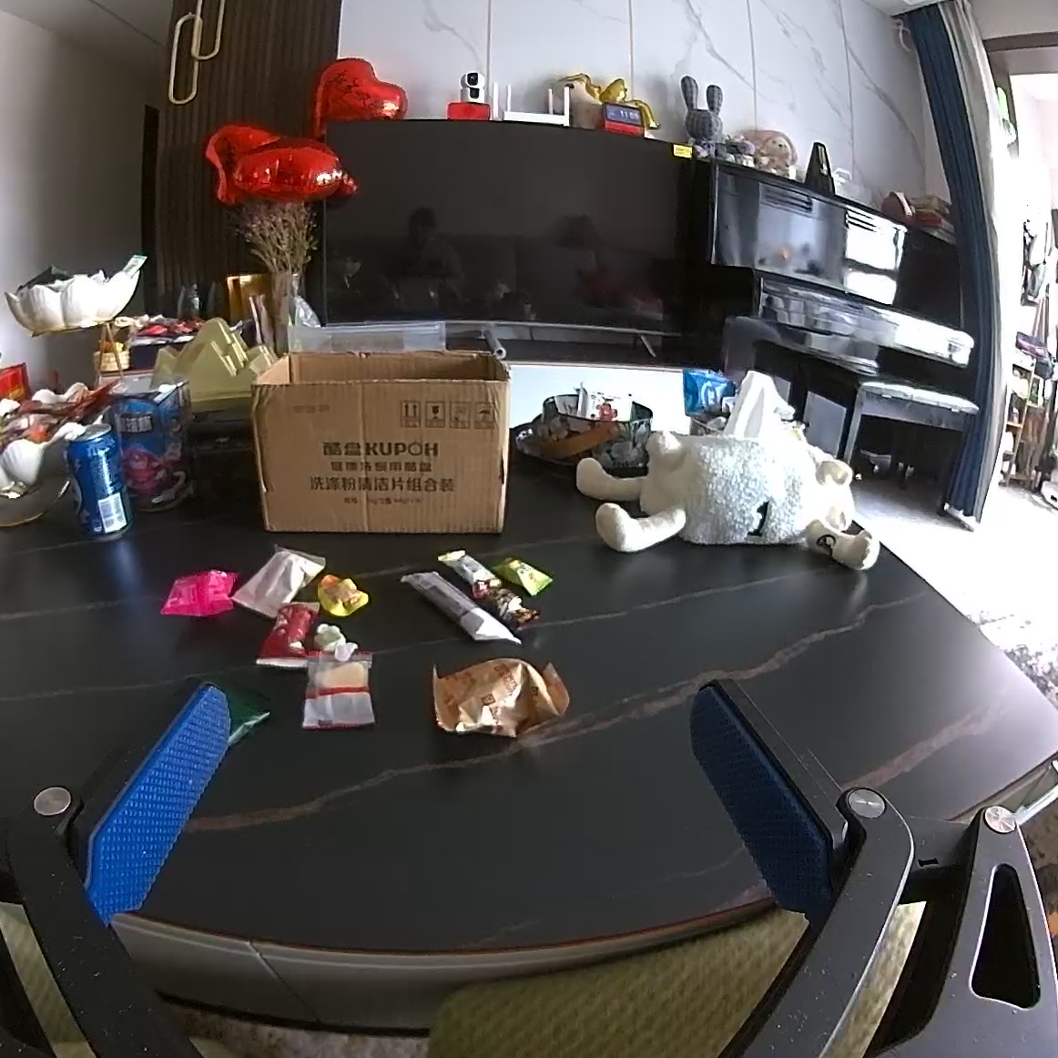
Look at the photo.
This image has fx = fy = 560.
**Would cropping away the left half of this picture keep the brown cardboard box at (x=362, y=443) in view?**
no

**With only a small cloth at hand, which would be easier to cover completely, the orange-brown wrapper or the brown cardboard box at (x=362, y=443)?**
the orange-brown wrapper

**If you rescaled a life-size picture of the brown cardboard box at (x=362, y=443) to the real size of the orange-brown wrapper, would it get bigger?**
no

